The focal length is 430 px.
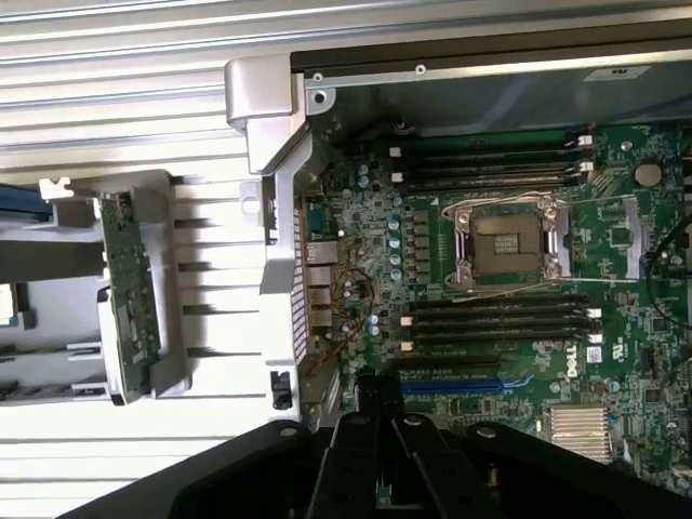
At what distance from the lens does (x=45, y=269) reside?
0.311m

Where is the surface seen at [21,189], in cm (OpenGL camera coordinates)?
(-25.4, 5.8, -32.9)

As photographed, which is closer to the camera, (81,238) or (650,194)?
(650,194)

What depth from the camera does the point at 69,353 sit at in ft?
1.251

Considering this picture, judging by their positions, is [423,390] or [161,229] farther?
[161,229]

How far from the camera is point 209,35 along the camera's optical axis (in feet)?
1.247

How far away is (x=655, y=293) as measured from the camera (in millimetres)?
339

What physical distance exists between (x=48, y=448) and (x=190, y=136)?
0.330m

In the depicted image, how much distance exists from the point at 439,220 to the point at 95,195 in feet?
0.866

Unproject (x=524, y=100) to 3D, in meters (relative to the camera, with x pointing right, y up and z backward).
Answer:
(0.114, 0.104, -0.268)

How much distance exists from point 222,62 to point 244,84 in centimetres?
20.0

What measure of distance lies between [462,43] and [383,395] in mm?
170

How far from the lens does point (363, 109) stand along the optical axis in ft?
0.860

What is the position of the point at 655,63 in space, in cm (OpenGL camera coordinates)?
(15.4, 10.0, -20.9)

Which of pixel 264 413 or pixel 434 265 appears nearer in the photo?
pixel 434 265

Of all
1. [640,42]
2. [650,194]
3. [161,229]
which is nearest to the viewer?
[640,42]

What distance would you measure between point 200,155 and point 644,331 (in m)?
0.407

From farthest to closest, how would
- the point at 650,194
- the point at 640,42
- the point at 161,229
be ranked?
1. the point at 161,229
2. the point at 650,194
3. the point at 640,42

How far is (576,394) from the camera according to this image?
349mm

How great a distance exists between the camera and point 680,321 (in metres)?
0.339

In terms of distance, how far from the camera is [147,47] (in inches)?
15.21

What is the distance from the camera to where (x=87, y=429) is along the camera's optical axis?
0.403 m

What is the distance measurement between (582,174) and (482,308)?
0.131 meters
